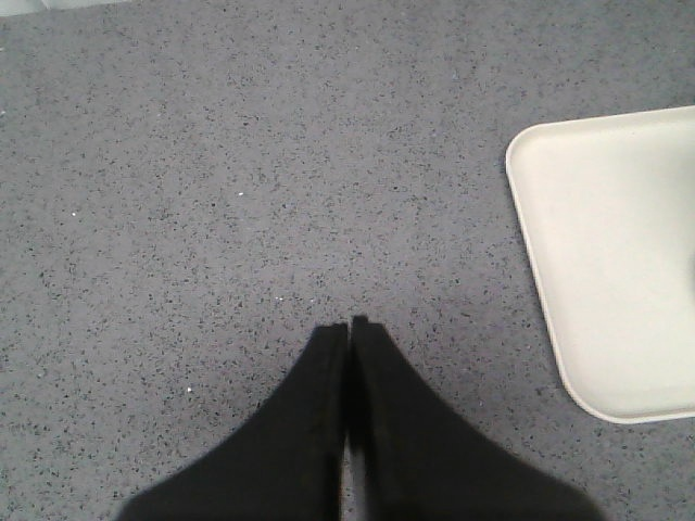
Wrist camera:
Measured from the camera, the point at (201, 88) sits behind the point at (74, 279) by 70 mm.
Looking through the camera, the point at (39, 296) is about 396 mm away.
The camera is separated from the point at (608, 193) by 400 mm.
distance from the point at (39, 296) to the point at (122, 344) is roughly 78 mm
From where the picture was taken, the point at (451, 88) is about 454 mm away.
